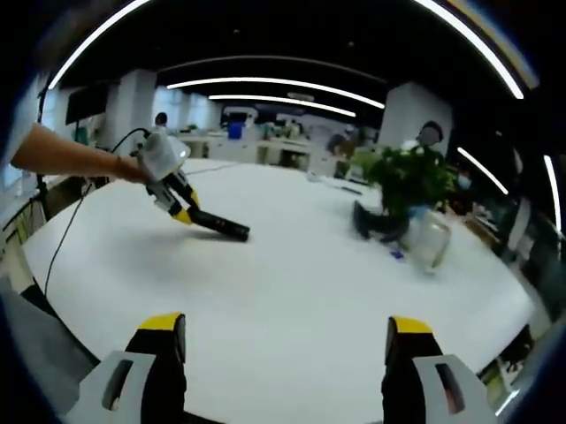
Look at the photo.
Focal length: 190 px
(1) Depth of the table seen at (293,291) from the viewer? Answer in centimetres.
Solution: 29.5 cm.
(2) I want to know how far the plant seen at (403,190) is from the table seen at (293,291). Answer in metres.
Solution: 0.421 m.
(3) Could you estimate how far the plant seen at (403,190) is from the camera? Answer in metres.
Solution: 0.451 m.
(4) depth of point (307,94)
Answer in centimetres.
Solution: 340.8 cm.
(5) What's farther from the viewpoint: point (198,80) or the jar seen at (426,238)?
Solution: Point (198,80).
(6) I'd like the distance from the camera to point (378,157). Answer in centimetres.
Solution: 52.5 cm.
